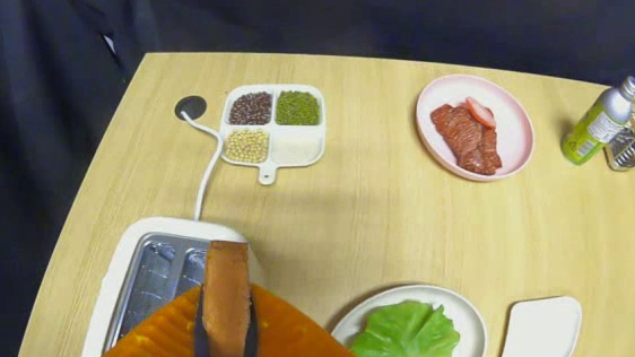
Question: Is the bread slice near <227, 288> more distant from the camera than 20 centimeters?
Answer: no

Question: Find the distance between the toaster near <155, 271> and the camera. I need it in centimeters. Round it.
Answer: 30 centimeters

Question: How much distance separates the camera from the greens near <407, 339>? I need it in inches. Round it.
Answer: 15 inches

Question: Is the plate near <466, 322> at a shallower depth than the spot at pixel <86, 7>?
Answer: yes

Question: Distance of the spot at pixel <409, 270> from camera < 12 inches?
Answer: no

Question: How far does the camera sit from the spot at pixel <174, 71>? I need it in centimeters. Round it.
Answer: 63 centimeters

